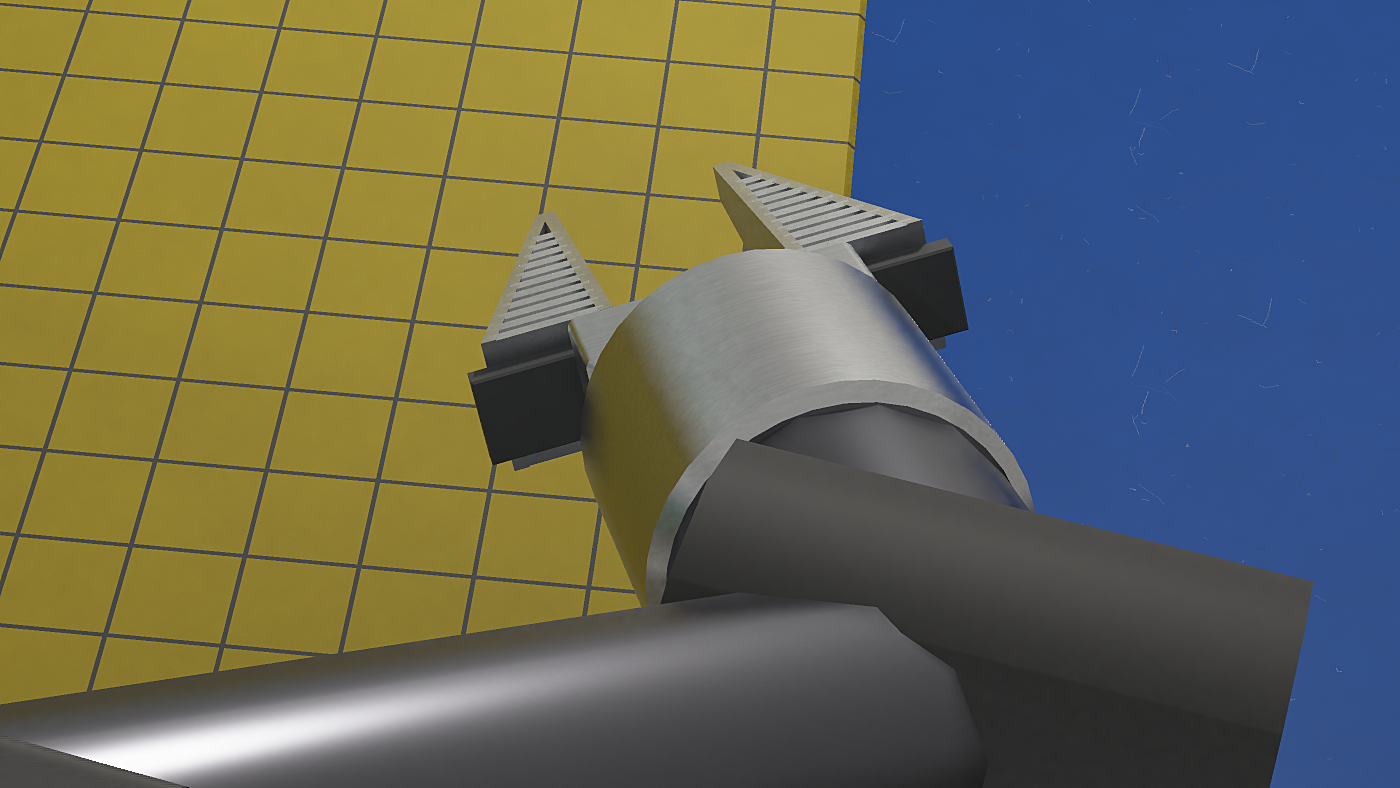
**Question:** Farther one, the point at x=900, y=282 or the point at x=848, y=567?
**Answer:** The point at x=900, y=282.

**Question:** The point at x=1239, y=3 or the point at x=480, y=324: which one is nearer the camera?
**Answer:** The point at x=480, y=324.

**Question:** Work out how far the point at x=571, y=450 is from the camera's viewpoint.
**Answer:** Around 64.7cm.

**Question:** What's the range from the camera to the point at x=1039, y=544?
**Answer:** Around 46.5cm.

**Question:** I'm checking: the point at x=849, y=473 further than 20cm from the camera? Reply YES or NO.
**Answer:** YES.

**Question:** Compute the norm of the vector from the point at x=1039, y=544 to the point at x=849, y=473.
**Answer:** Around 3.3cm.

